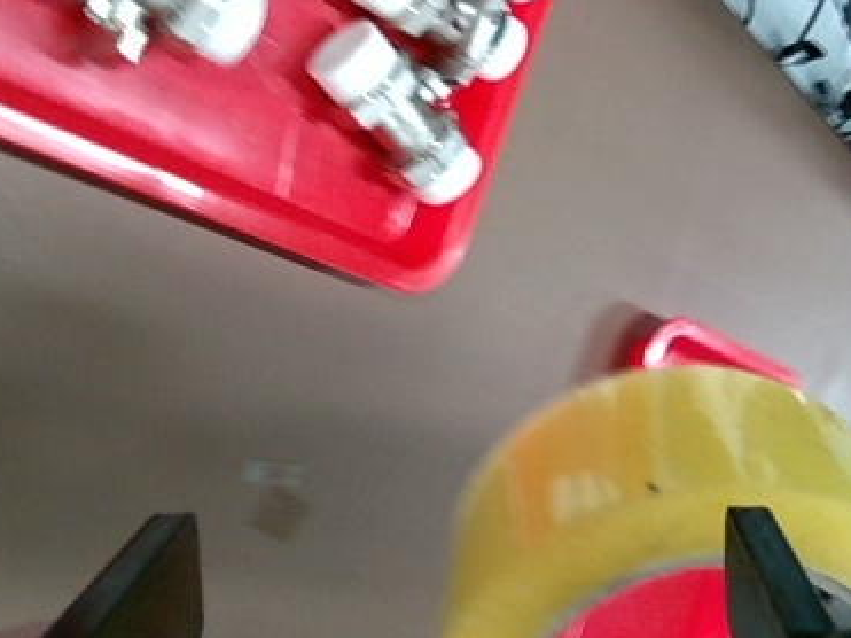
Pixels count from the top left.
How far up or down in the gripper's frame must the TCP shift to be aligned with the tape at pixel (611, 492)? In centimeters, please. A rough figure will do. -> down: 2 cm
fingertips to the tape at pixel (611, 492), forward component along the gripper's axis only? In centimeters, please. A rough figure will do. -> 7 cm
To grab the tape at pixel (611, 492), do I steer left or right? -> right
